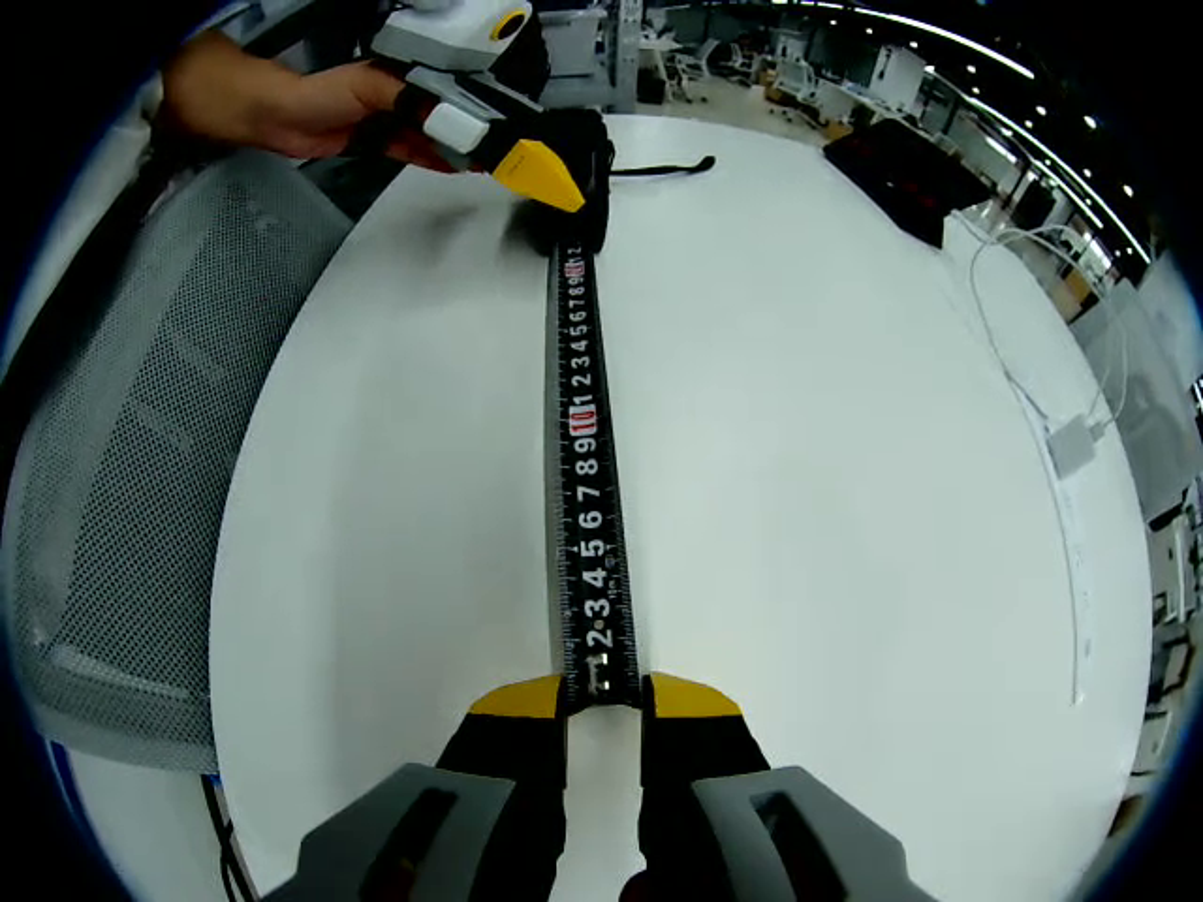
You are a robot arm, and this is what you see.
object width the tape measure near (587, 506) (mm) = 24
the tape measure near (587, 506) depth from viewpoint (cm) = 14
